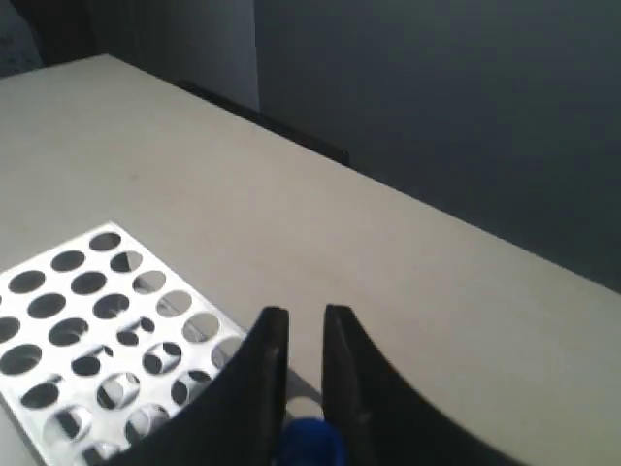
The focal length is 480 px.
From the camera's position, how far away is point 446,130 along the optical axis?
2.659 ft

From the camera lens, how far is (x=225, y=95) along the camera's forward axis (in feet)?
4.197

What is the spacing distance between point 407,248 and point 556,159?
361 millimetres

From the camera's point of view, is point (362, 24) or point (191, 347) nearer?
point (191, 347)

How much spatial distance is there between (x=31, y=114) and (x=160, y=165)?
0.805ft

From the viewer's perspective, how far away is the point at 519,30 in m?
0.661

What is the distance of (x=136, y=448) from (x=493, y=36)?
0.746 meters

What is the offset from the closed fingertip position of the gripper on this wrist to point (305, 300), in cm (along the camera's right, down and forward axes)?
(-0.3, 4.4, 29.1)

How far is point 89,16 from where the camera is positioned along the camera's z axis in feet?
5.445

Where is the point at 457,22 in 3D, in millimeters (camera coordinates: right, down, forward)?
(221, -284, 720)

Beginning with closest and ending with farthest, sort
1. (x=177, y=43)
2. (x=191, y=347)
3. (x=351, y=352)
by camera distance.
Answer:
(x=351, y=352), (x=191, y=347), (x=177, y=43)

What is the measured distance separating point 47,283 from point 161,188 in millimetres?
254

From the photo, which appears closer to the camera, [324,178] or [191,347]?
[191,347]

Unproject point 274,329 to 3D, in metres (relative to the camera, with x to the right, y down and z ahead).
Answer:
(-0.007, 0.025, 0.101)

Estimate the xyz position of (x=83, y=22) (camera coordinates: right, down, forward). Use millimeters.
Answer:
(-760, -640, 1628)

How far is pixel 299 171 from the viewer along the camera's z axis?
579 mm

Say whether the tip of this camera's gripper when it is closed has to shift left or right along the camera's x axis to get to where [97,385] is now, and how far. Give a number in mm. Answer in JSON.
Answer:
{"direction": "left", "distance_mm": 106}

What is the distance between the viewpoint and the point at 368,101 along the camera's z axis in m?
0.915

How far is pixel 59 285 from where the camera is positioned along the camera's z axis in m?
0.294

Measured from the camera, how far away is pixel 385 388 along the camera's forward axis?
0.263ft

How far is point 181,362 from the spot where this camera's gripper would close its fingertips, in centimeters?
15.5

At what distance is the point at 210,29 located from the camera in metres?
1.198

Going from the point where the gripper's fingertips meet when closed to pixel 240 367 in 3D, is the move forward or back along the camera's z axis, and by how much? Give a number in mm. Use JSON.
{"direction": "back", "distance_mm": 34}

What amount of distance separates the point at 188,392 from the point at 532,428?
0.763 feet

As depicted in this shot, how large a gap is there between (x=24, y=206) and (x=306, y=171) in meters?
0.306

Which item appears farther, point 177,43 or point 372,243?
point 177,43

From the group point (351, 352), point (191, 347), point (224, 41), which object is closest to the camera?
point (351, 352)
